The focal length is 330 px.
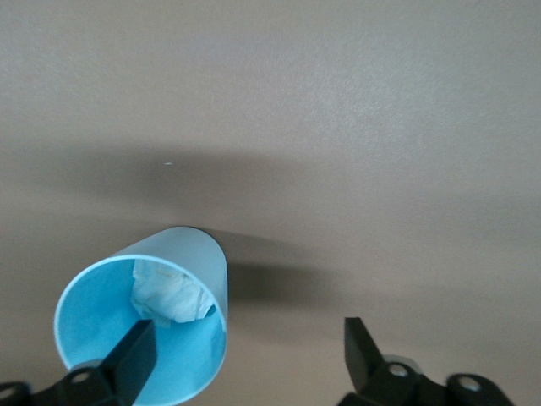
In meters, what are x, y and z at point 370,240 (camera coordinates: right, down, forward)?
(0.066, 0.024, 0.220)

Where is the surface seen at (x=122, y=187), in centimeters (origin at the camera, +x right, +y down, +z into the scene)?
(-9.9, -1.1, 21.6)

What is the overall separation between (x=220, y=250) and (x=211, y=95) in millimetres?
99

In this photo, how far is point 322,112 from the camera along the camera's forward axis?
8.00 inches

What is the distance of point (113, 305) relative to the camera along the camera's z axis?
192mm

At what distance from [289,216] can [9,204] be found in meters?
0.19

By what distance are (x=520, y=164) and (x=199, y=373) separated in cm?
22.8

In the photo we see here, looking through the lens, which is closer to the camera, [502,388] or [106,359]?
[106,359]

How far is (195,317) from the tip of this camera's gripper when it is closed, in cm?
5.8

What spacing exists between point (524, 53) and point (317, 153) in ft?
0.45

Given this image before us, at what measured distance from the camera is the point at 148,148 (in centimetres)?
21.0

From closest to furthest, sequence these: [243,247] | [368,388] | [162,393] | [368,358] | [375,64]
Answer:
[368,388] < [368,358] < [162,393] < [375,64] < [243,247]

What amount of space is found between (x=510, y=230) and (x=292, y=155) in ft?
0.51

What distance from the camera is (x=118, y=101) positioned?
0.20 m

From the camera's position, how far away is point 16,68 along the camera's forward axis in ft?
0.66

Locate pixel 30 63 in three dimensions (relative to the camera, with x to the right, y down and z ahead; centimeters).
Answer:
(-14.9, -8.7, 20.0)

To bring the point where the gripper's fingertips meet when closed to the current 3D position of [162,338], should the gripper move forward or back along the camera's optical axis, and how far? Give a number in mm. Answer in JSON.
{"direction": "forward", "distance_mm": 30}

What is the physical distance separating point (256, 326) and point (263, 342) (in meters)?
0.01

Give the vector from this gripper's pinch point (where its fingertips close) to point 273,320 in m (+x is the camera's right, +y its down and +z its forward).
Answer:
(0.012, 0.023, 0.071)

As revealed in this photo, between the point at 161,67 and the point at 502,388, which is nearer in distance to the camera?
the point at 161,67

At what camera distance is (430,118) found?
0.665 ft

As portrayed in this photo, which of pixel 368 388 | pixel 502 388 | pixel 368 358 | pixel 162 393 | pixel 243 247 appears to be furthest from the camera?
pixel 502 388

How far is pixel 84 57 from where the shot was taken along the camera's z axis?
0.20 metres

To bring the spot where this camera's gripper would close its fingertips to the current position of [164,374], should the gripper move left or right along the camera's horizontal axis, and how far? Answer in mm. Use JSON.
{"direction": "left", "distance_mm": 45}

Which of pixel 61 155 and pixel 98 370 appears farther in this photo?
pixel 61 155

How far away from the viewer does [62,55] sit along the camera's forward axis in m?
0.20

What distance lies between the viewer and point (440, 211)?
21.5 centimetres
